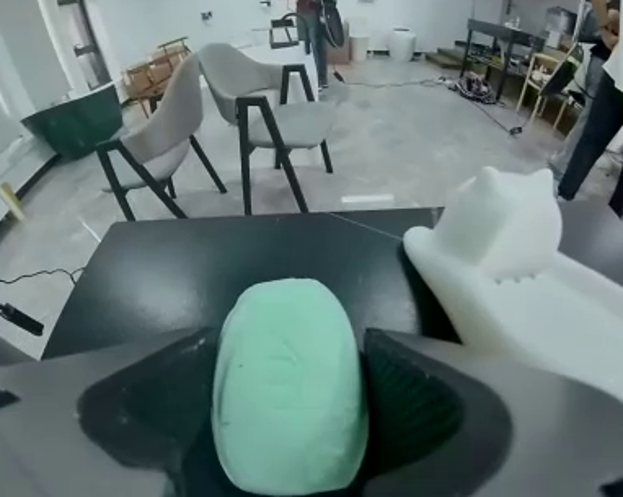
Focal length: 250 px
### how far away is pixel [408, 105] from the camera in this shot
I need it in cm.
209 centimeters

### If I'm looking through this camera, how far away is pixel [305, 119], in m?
0.99 meters

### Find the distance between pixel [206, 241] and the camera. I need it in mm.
165 millimeters

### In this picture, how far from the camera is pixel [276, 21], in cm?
203 centimeters

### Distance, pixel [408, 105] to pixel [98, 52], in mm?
4417 millimeters

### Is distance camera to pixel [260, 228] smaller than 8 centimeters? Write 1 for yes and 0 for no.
0

